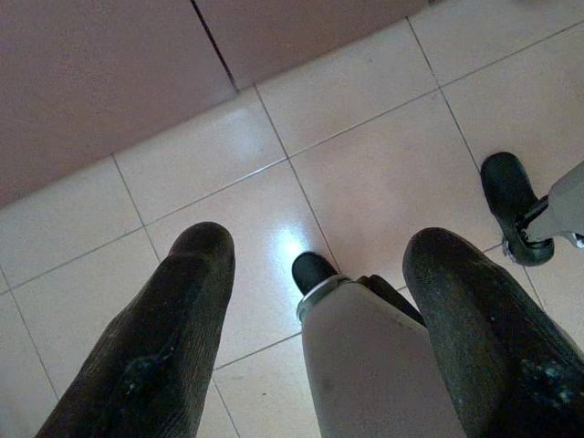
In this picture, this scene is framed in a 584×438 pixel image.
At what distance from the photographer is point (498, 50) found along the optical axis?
0.62 meters

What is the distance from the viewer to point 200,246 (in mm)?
85

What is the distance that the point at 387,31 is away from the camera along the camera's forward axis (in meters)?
0.62

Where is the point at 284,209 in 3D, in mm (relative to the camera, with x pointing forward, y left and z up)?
(644, 18, 11)

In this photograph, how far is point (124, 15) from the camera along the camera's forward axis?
353 millimetres

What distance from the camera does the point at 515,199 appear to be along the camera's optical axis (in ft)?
1.99

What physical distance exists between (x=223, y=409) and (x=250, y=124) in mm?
511

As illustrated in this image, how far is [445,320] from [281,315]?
0.59 meters

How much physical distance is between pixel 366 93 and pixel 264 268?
1.152ft

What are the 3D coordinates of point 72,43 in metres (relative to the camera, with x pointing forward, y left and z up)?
(0.360, 0.218, 0.169)

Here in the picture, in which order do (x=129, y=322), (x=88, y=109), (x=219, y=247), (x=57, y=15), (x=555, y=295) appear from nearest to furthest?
(x=129, y=322) → (x=219, y=247) → (x=57, y=15) → (x=88, y=109) → (x=555, y=295)

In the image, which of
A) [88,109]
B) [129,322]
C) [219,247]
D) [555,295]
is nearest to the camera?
[129,322]

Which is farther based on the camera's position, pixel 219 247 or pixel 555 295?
pixel 555 295

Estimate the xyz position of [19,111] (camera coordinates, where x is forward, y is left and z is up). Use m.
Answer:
(0.426, 0.320, 0.121)

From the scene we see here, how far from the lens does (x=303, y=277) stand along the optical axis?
0.62 metres

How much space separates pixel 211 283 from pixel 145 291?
0.046ft

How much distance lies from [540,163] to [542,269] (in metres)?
0.18

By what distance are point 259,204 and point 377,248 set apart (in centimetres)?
21.9

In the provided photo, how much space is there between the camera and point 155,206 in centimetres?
65.5

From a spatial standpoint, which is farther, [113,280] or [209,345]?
[113,280]

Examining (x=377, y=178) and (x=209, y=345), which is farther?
(x=377, y=178)

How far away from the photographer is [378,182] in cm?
63.5

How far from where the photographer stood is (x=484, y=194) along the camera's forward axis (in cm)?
62.4
